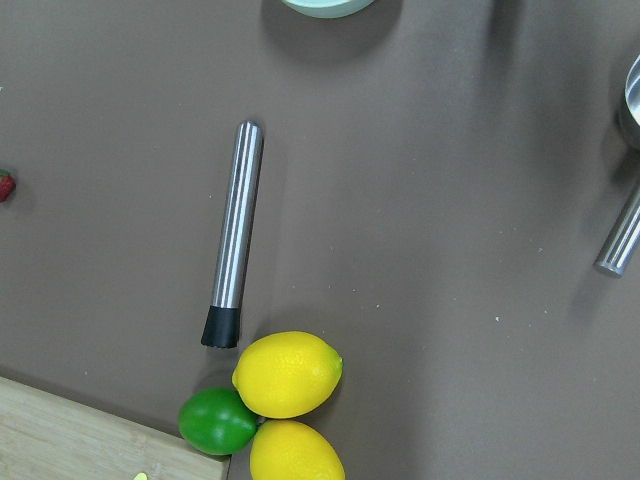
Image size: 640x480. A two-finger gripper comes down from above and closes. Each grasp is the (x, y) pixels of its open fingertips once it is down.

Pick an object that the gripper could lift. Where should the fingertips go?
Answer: [[216, 230], [262, 236]]

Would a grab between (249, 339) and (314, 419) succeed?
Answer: Yes

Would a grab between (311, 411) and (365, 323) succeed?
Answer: No

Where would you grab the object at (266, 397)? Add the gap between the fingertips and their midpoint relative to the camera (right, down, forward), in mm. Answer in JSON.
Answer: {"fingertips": [[260, 325], [319, 419]], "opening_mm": 90, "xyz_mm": [-27, 111, 386]}

